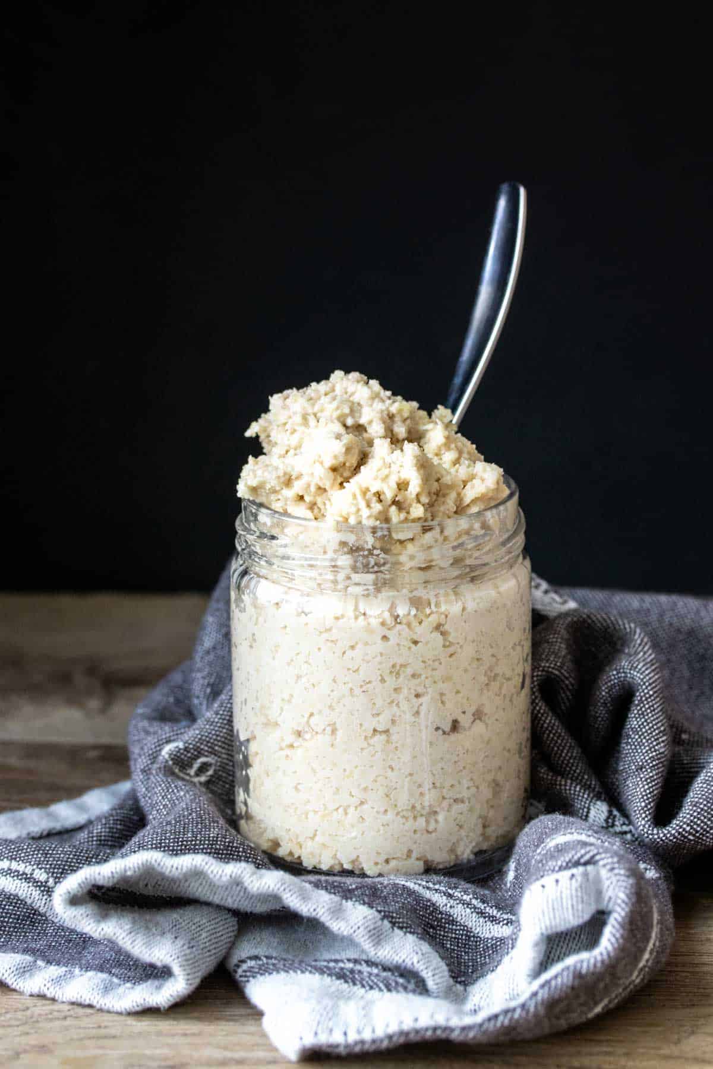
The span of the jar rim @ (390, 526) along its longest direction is 75 mm.
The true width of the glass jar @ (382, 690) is 82 mm.
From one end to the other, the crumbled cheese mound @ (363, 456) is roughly 72 mm.
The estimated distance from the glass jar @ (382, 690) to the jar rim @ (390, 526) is 47 mm.
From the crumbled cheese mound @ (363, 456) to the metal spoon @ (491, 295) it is 93 mm.
